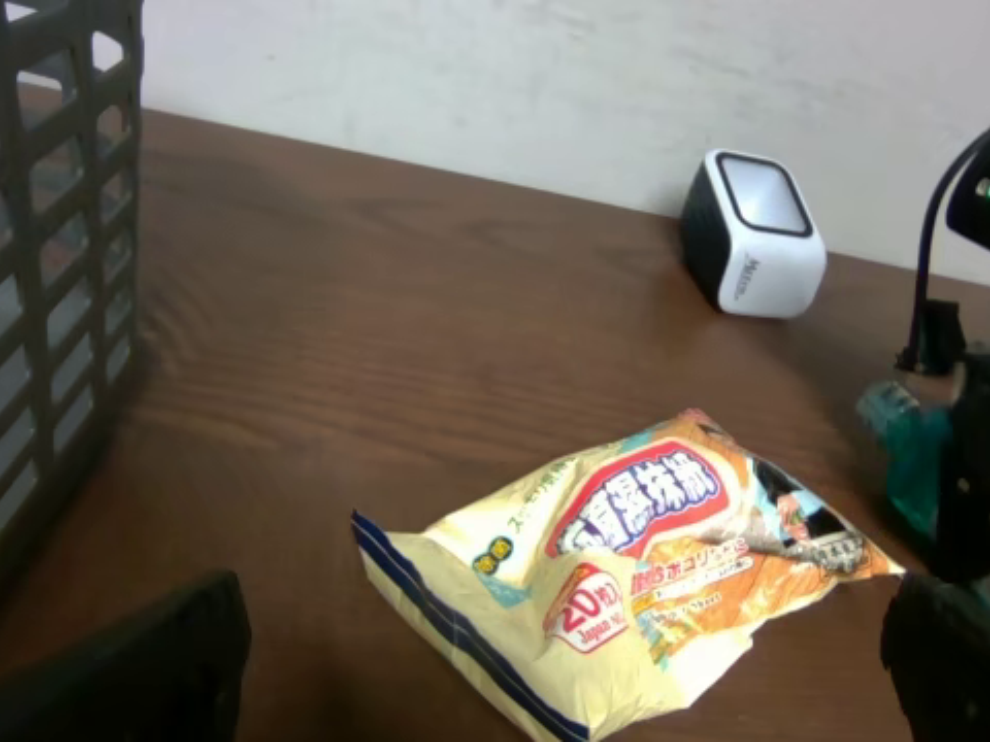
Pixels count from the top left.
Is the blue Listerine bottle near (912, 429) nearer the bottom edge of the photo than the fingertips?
No.
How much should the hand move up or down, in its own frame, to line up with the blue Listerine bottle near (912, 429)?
4.7 inches down.
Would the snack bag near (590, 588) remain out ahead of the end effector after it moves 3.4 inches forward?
Yes.
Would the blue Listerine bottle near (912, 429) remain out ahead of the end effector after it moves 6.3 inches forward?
Yes.
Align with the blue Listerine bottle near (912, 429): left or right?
Right.
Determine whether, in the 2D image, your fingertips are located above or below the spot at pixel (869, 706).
Above.
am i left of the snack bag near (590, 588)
Yes.
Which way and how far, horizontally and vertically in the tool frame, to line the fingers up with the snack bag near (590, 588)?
0.4 inches right, 4.0 inches down.
